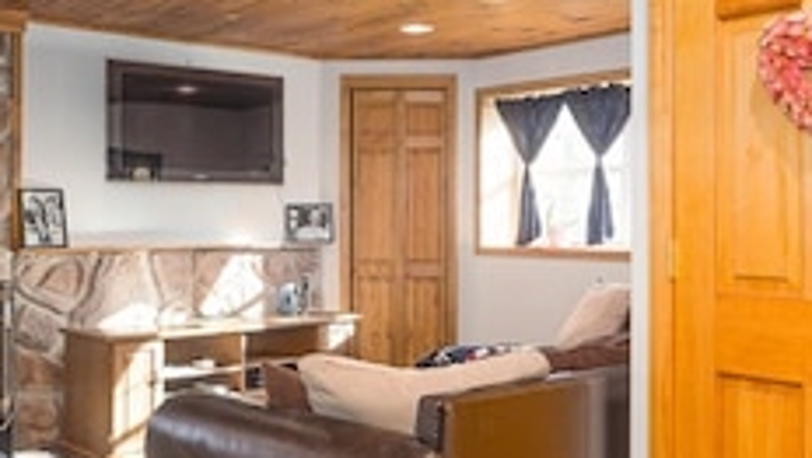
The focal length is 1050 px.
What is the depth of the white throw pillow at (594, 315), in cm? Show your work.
Edge pixels: (549, 345), (629, 285)
Physical size ≈ 34.4 cm
Apparent size = √((629 - 549)² + (345 - 285)²) = 100 px
Depth = focal length × physical size / apparent size = 1050 × 34.4 / 100 = 361.2 cm
